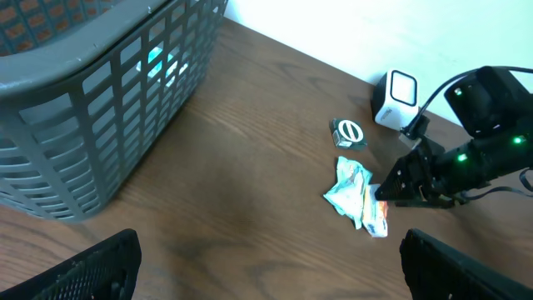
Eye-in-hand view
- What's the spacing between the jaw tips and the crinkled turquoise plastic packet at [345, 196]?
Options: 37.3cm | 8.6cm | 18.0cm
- 37.3cm
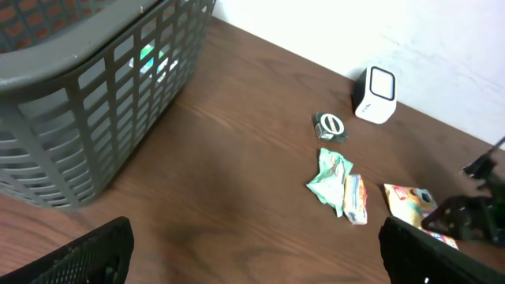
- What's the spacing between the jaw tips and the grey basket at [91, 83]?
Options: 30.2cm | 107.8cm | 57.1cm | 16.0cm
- 16.0cm
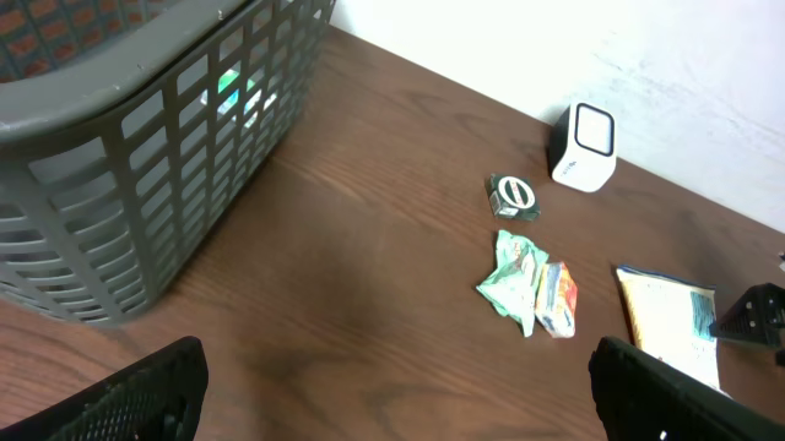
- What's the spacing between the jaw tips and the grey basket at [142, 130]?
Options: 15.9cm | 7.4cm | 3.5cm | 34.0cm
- 15.9cm
